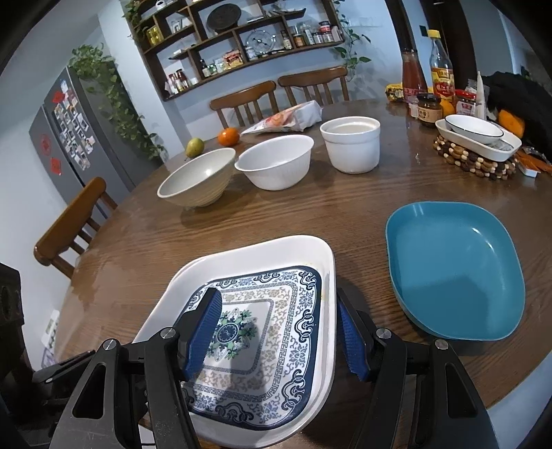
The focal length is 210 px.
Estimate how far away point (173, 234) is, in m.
0.295
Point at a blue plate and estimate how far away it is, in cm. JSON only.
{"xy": [447, 262], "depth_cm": 13.0}
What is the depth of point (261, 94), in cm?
107.4
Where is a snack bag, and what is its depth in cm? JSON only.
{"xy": [302, 116], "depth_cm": 42.0}
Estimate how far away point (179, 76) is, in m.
1.059
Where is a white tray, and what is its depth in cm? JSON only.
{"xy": [257, 390], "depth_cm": 9.7}
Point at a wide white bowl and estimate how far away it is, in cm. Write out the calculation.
Location: (278, 167)
Opposite edges: (245, 174), (310, 152)
Size in pixels = √((310 - 245)² + (174 - 152)²) = 69 px
Actual size ≈ 8.6 cm
Depth = focal length × actual size / size in pixels = 210 × 8.6 / 69 = 26.2 cm
